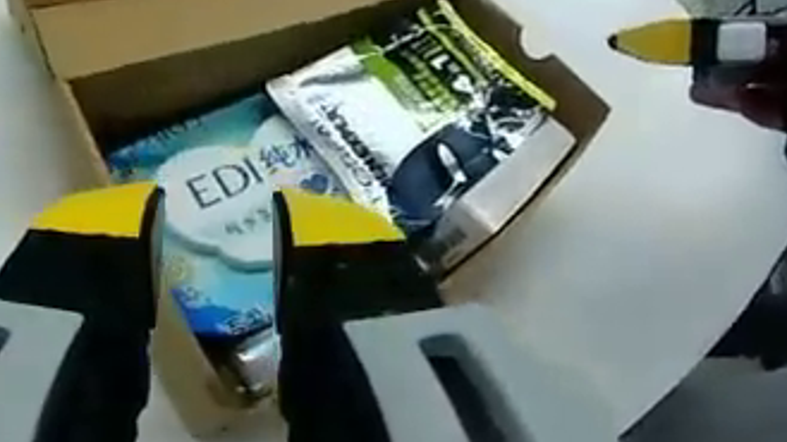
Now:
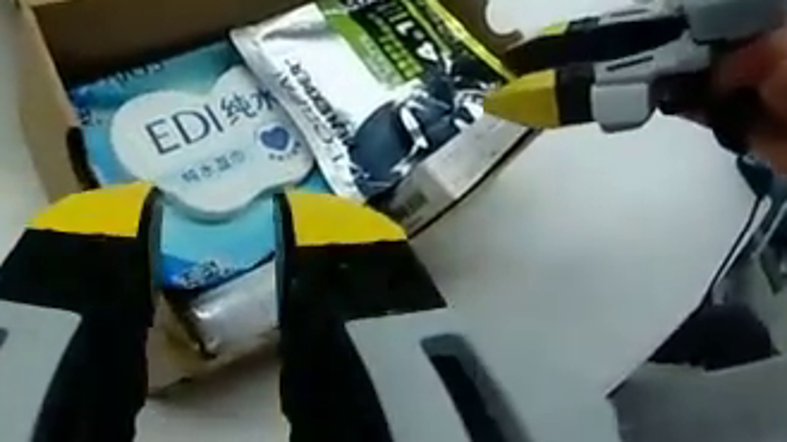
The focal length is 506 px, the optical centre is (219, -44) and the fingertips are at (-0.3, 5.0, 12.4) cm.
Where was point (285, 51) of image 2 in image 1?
[321, 97]
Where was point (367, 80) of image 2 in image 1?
[403, 119]
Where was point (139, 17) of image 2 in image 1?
[175, 75]
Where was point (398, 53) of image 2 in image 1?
[433, 89]
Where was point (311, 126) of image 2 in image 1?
[349, 171]
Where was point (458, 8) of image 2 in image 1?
[492, 37]
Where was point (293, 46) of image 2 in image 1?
[329, 92]
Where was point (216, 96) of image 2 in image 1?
[254, 148]
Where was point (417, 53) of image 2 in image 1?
[453, 87]
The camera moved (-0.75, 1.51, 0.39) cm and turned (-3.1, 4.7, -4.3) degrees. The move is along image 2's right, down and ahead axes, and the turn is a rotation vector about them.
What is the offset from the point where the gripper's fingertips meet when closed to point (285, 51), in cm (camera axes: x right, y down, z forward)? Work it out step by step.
Same point in image 1: (321, 97)
Lens distortion: too large to triangulate
Depth ≈ 27.4 cm
Right of the camera = (x − centre x) × depth / focal length = (285 − 219) × 27.4 / 506 = 3.6 cm
Down from the camera = (y − centre y) × depth / focal length = (51 − (-44)) × 27.4 / 506 = 5.1 cm
Offset = (right, down, depth) − fingertips = (3.6, 5.1, 27.4) − (-0.3, 5.0, 12.4) = (3.9, 0.1, 15.0) cm
Between the fingers? no
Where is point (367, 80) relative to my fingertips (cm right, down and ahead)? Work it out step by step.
Same point in image 1: (403, 119)
Lens distortion: too large to triangulate
Depth ≈ 26.8 cm
Right of the camera ≈ 8.2 cm
Down from the camera ≈ 6.9 cm
Offset = (right, down, depth) − fingertips = (8.2, 6.9, 26.8) − (-0.3, 5.0, 12.4) = (8.5, 1.9, 14.4) cm
Between the fingers? no
